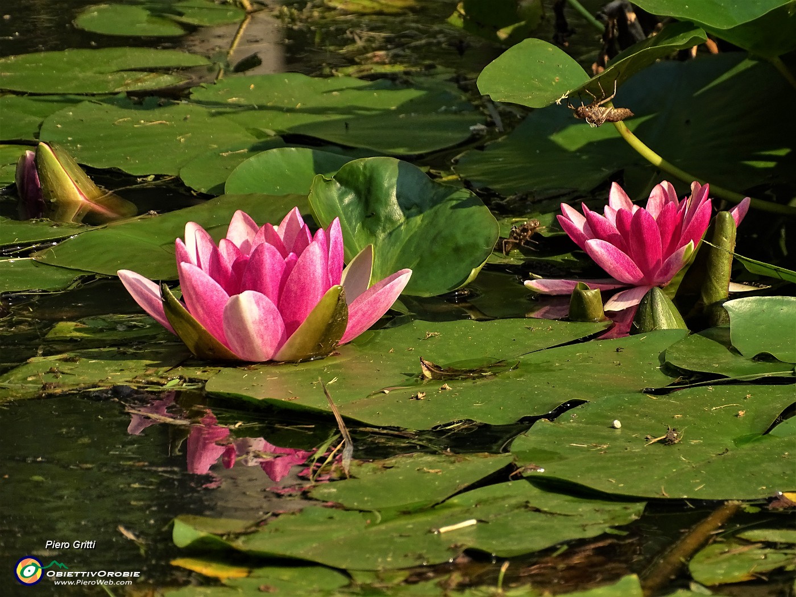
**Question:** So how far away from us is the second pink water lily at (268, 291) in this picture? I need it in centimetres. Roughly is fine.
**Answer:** Around 60 centimetres.

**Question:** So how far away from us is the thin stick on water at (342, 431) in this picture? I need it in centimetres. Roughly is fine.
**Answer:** Around 54 centimetres.

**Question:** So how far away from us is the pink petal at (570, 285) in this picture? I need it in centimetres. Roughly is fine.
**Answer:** Around 68 centimetres.

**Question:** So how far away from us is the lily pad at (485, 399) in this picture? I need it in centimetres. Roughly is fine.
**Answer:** Around 56 centimetres.

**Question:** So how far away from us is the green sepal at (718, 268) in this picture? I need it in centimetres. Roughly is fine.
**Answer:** Around 66 centimetres.

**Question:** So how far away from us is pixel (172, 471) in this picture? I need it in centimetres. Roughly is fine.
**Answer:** Around 53 centimetres.

